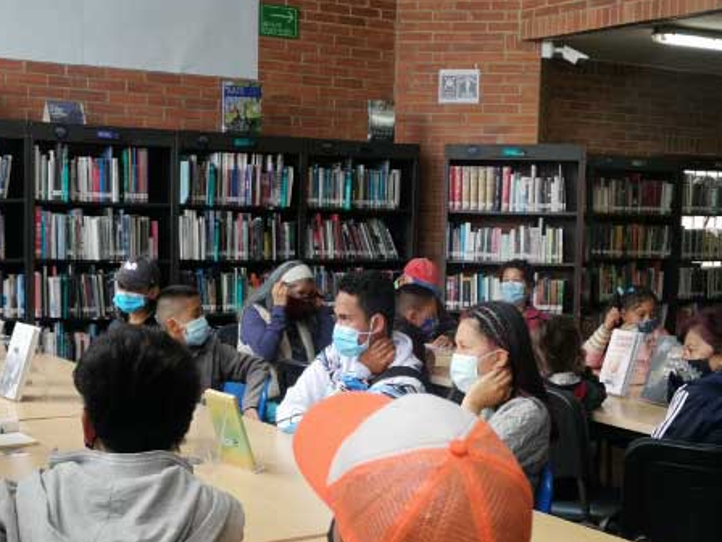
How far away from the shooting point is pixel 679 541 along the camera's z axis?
354 cm

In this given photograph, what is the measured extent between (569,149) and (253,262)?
254 centimetres

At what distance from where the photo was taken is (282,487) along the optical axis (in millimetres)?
3097

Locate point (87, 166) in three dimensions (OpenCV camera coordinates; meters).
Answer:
(-1.89, -0.72, 7.17)

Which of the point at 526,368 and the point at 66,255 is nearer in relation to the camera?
the point at 526,368

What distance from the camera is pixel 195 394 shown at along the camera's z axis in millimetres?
2224

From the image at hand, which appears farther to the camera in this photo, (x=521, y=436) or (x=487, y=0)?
(x=487, y=0)

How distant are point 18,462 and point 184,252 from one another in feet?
14.0

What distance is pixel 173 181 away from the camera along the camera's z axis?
24.3 ft

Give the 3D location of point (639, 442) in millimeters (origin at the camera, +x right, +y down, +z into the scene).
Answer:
(948, 585, 3527)

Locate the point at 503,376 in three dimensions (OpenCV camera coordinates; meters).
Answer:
(0.44, 0.32, 3.18)

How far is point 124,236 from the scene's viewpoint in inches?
289

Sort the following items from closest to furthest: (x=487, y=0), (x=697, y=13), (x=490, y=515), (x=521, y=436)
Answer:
1. (x=490, y=515)
2. (x=521, y=436)
3. (x=697, y=13)
4. (x=487, y=0)

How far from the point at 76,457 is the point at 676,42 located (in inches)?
278

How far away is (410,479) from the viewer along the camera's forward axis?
1.12 m

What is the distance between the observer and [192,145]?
7.47 metres

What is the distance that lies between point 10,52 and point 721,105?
6545mm

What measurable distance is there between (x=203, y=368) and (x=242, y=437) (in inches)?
65.9

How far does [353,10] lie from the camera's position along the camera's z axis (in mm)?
8767

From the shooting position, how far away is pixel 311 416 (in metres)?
1.38

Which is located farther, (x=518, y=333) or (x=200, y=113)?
(x=200, y=113)

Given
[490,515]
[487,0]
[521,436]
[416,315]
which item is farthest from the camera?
[487,0]

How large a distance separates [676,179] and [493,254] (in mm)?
2058
